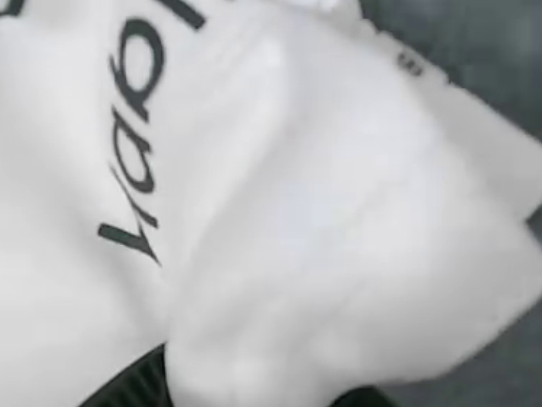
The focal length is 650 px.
Q: Which is the more distant of point (107,215) and point (370,403)?
A: point (107,215)
Q: From the camera, how far is point (16,307) (inches)? A rough figure will do.
A: 6
Q: how far is point (52,293) from point (67,399) in real life
(in inches) A rough figure will do.
A: 1
Q: What depth would a depth sensor at the camera report for point (67,399) (inches)? A rough figure will do.
A: 6
